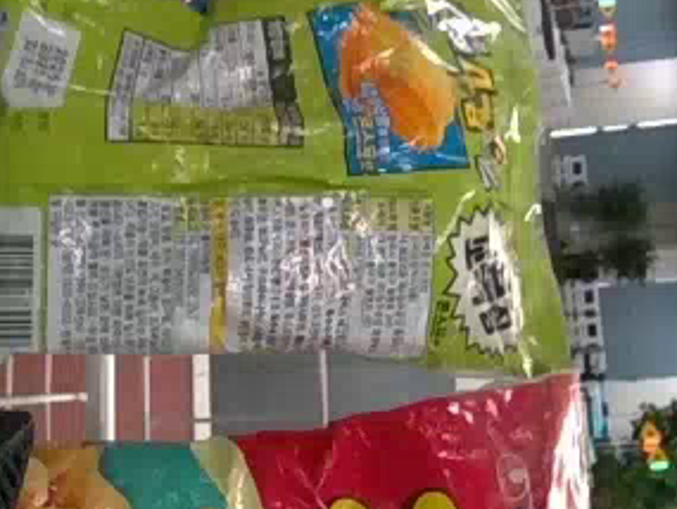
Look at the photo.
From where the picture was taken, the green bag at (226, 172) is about 32 centimeters away.
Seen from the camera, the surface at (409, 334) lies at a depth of 32 centimeters.
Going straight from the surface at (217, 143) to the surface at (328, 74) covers 5 centimeters.
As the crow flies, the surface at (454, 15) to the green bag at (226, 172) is 10 centimeters.
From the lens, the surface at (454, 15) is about 34 centimeters away.
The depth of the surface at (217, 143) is 32 centimeters.
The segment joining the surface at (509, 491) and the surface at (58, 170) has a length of 18 centimeters.
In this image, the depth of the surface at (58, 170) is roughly 32 centimeters.
